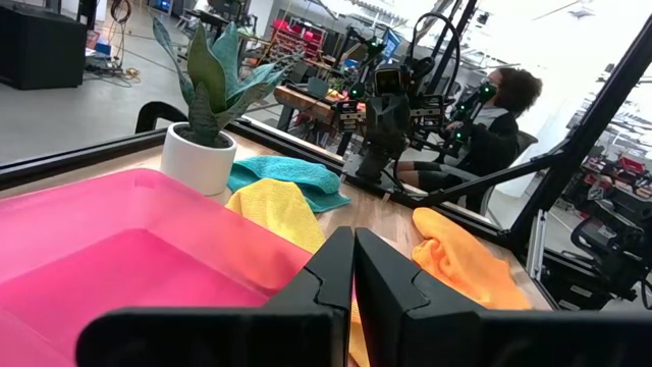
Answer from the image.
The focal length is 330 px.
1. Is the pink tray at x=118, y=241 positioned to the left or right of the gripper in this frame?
Left
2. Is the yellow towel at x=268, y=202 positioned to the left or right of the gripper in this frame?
Left
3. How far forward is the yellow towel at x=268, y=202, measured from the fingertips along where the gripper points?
Approx. 26.3 centimeters
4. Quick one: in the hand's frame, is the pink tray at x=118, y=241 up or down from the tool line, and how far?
11.1 centimeters down
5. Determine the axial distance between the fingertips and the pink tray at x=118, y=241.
Approx. 19.7 centimeters
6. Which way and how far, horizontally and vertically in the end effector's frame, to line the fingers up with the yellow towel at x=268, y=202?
8.1 centimeters left / 9.5 centimeters down
